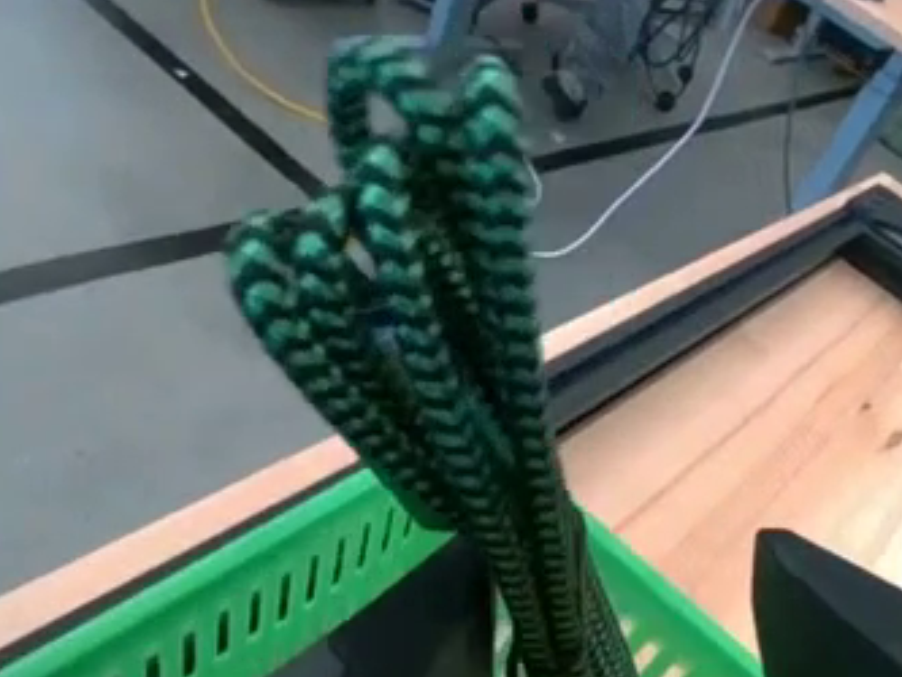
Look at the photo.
Q: Would the gripper still be short of the green basket at <264, 616> after advancing 94 mm in the direction it points? Return JSON.
A: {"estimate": false}
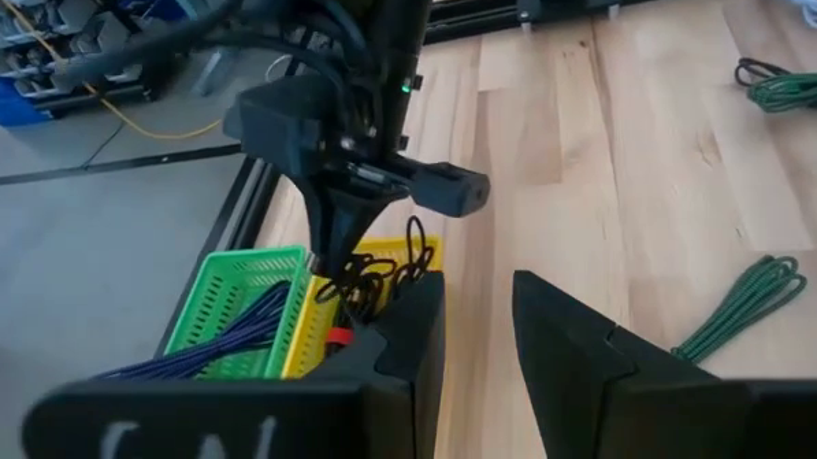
Q: Would the gripper still be short of the yellow basket at <322, 315> after advancing 100 mm in the direction it points? Return JSON.
A: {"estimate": true}
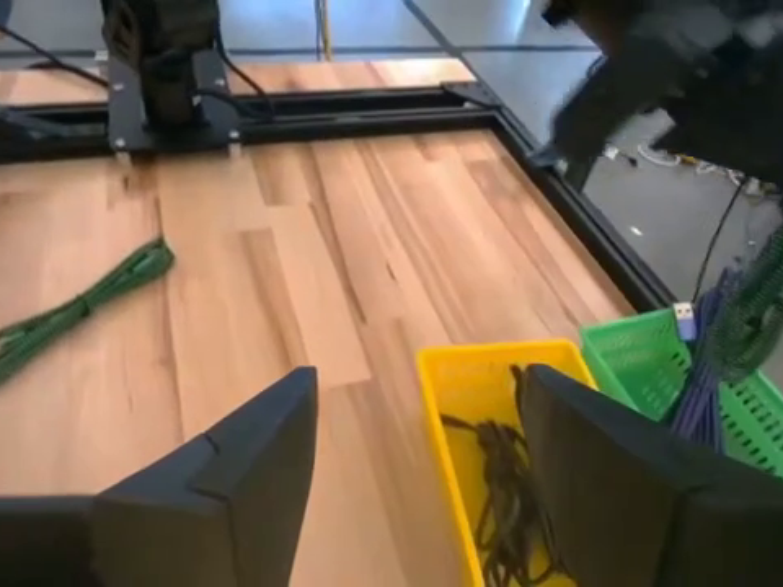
Q: Would the gripper still be short of the yellow basket at <482, 382> after advancing 350 mm in the direction it points? Return JSON.
A: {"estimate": false}
